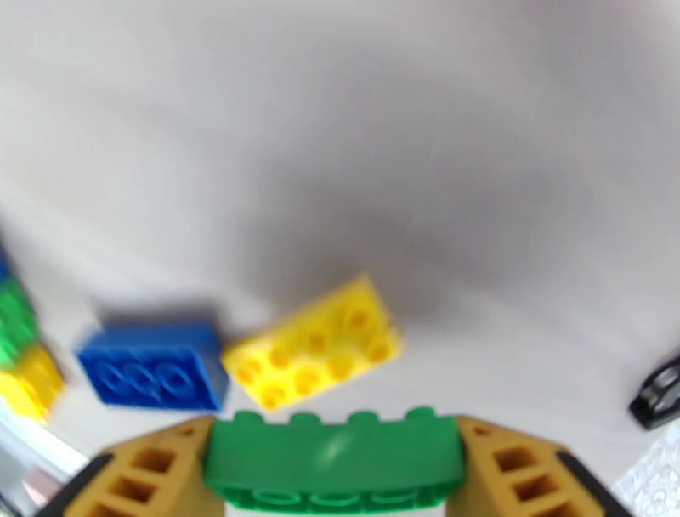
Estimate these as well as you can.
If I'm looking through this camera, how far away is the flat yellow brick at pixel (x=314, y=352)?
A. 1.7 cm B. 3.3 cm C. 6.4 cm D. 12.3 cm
D
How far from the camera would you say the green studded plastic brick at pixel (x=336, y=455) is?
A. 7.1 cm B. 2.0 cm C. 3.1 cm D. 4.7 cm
A
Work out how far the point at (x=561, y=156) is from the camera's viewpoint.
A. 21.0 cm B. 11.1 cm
B
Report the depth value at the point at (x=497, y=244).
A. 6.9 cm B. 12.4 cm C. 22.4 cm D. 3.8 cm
B
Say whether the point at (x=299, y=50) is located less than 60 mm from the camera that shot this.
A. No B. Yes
A
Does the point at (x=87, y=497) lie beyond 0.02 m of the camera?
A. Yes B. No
A
